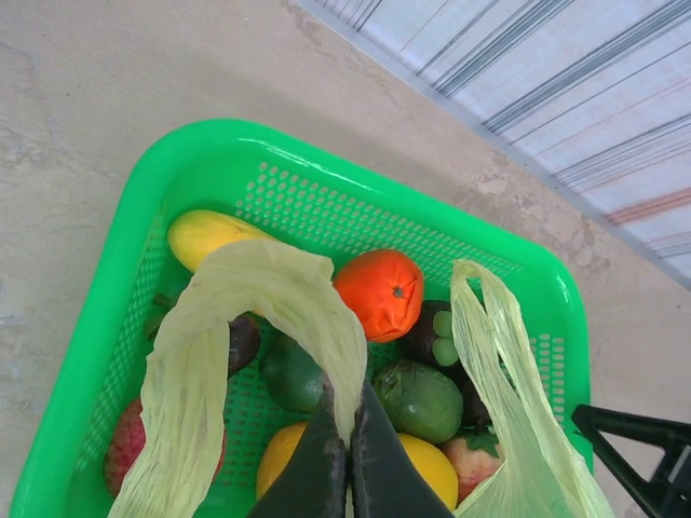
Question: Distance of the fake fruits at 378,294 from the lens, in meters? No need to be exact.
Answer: 0.31 m from the camera.

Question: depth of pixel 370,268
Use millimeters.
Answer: It's about 314 mm away.

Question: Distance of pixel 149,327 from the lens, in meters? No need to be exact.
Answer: It's about 0.27 m away.

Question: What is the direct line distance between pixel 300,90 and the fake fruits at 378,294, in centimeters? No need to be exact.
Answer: The distance is about 21 cm.

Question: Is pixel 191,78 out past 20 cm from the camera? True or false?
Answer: true

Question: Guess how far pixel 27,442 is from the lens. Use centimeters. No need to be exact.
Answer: Around 25 cm.

